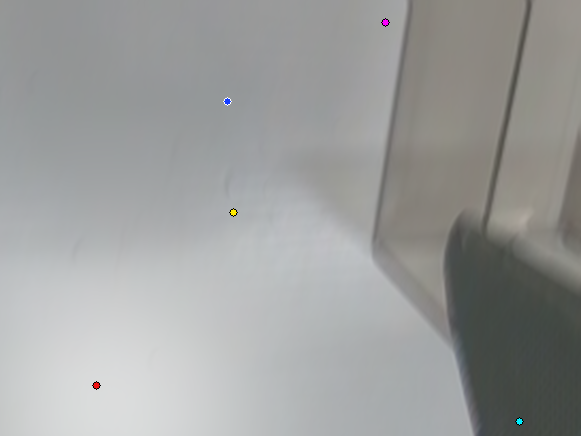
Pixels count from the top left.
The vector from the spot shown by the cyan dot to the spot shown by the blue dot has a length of 158 mm.
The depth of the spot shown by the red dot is 274 mm.
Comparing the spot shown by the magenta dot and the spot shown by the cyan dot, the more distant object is the spot shown by the magenta dot.
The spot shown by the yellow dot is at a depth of 267 mm.
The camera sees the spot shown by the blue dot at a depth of 250 mm.
